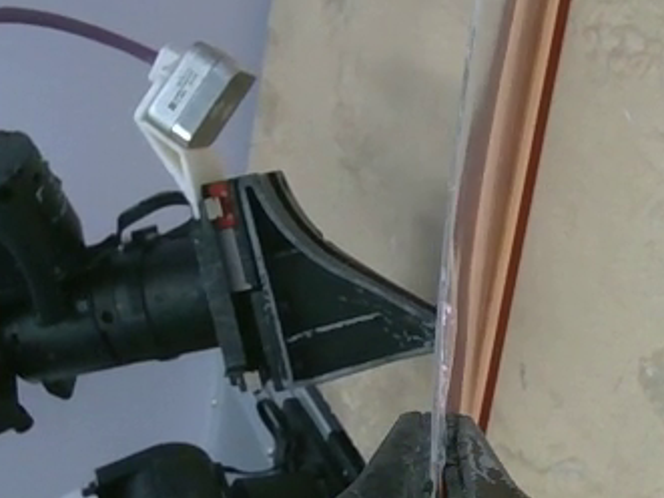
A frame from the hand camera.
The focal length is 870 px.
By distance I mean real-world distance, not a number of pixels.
Q: What distance separates the spot at (420, 69) from the spot at (13, 408)? A rough figure will do. Say it as you would aloud.
A: eleven inches
Q: The spot at (295, 23) from the spot at (538, 233), distance? A rough figure will do. Say it as you would aloud.
A: fourteen inches
Q: Between the spot at (13, 408) and the spot at (131, 31), what's closest to the camera?
A: the spot at (13, 408)
